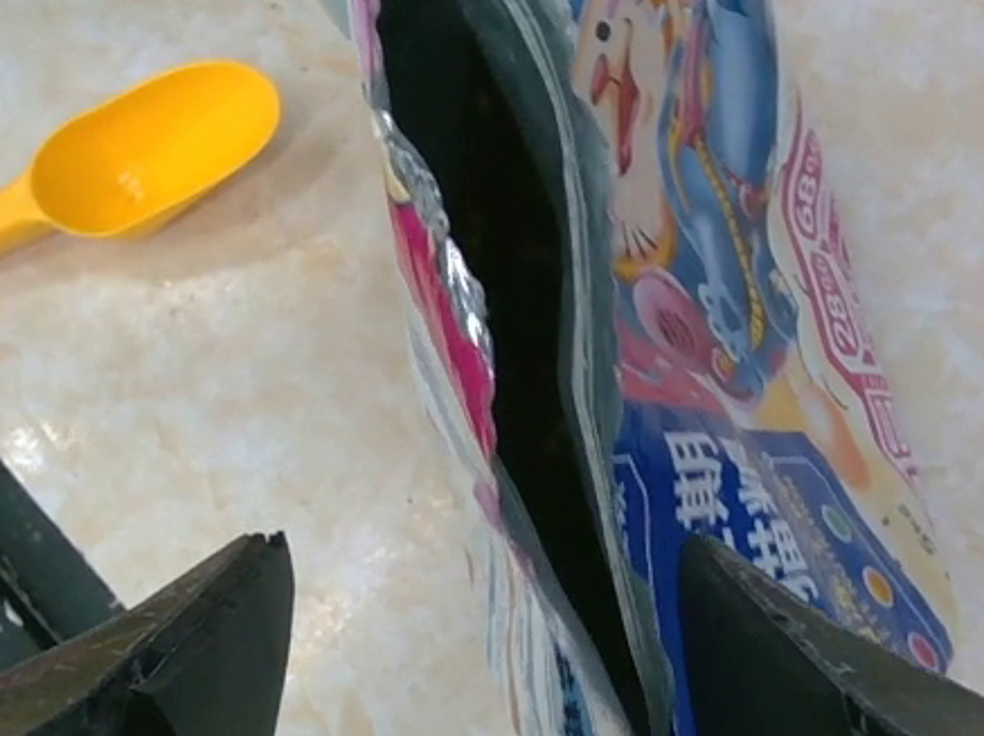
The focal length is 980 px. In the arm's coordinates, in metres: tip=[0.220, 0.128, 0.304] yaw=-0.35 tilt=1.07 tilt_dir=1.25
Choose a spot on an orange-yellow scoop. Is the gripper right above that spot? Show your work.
Orange-yellow scoop: pixel (140, 154)
Where the gripper would land: (518, 604)
Gap right in the picture ~ -0.179 m
Gap up in the picture ~ 0.206 m
Picture right, in the arm's axes = (cos(yaw), sin(yaw)) = (cos(-0.35), sin(-0.35)) = (0.939, -0.343)
Picture up, in the arm's axes = (-sin(yaw), cos(yaw)) = (0.343, 0.939)
Move = gap right * picture right + gap up * picture up = -0.179 * (0.939, -0.343) + 0.206 * (0.343, 0.939) = (-0.097, 0.255) m
Goal = tip + move = (0.220, 0.128) + (-0.097, 0.255) = (0.123, 0.383) m
Length of the move = sqrt((-0.097)**2 + 0.255**2) = 0.273 m
Lined up (within 0.02 m)? 0.273 >= 0.02, so no
